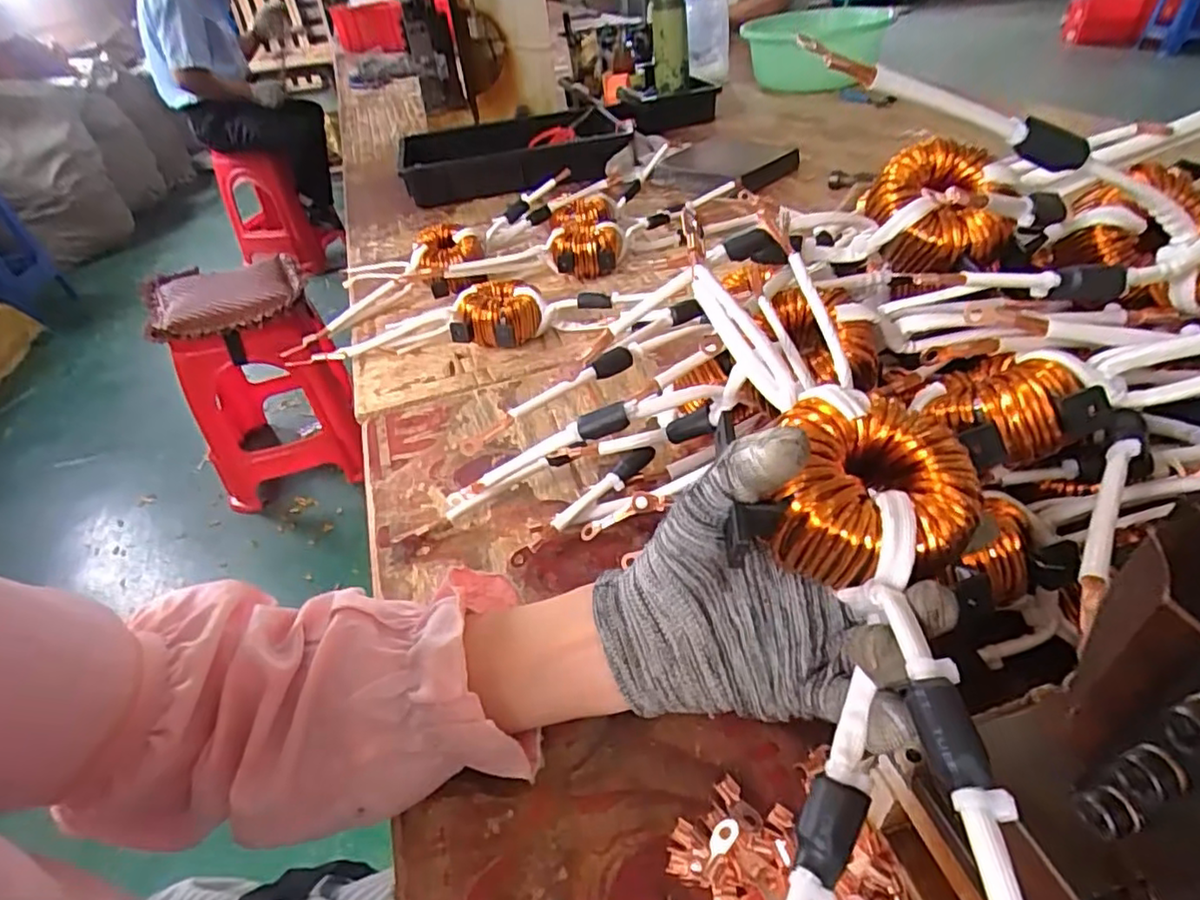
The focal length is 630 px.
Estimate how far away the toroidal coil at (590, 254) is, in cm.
74.7
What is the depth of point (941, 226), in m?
0.364
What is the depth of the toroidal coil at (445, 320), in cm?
63.4
